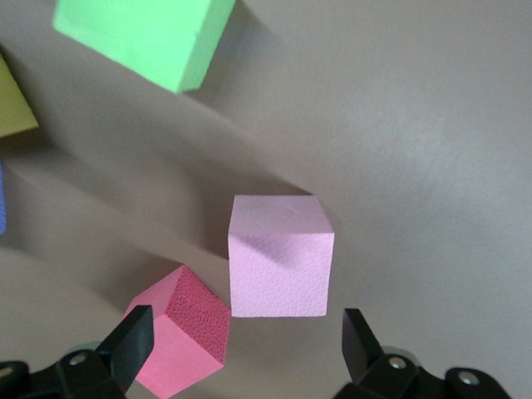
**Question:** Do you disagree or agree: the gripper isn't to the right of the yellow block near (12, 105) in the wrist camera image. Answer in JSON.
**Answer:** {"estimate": "disagree"}

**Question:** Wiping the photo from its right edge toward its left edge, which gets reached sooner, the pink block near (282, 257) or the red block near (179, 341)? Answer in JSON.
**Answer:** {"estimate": "the pink block"}

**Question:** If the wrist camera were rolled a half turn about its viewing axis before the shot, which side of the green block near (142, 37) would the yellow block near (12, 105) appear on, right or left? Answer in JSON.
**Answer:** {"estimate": "right"}

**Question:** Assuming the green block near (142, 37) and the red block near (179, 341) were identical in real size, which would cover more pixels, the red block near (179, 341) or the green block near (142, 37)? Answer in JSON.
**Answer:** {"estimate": "the green block"}

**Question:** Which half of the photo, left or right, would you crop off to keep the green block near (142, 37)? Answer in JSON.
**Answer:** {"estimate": "right"}

